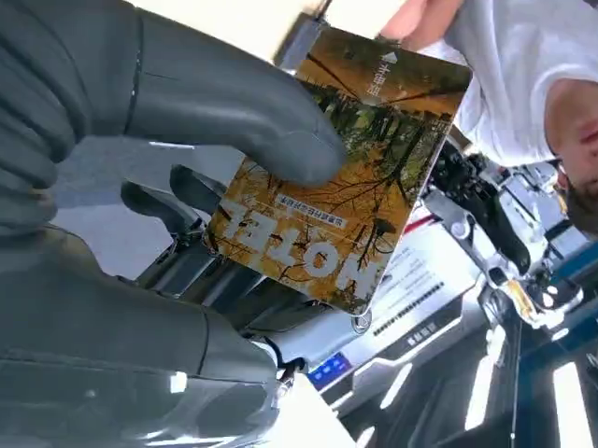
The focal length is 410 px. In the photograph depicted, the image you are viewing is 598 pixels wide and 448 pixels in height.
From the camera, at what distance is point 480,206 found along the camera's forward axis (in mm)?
1880

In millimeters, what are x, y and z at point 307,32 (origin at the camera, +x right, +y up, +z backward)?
(12, 243, -513)

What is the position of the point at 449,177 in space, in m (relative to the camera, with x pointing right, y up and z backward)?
(0.765, 0.235, -1.990)

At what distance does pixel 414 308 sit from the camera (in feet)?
20.867

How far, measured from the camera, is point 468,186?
1.956m

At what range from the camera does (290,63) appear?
0.538m

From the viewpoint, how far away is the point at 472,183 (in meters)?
1.981

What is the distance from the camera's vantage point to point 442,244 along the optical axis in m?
6.164

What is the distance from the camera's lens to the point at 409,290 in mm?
6422

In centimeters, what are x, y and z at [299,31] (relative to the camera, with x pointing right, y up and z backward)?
(0.1, 24.2, -50.8)

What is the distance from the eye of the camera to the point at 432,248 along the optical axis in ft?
20.502

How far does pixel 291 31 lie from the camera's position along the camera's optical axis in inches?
20.28
